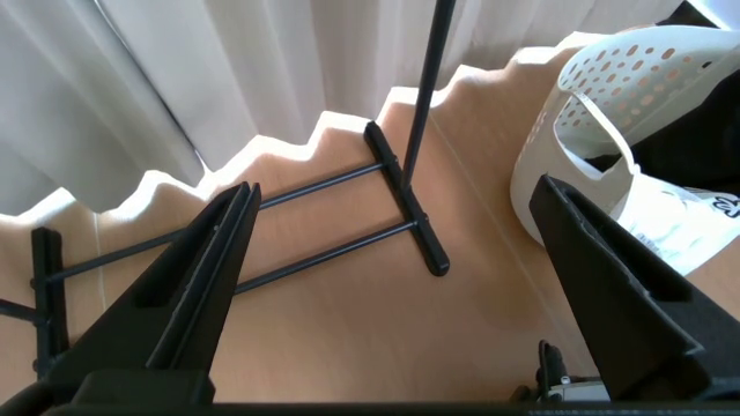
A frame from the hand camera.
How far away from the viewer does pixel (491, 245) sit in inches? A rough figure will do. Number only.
33
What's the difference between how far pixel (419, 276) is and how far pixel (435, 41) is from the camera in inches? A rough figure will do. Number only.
12
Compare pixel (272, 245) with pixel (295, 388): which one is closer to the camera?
pixel (295, 388)
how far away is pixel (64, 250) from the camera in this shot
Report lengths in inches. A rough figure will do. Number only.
32
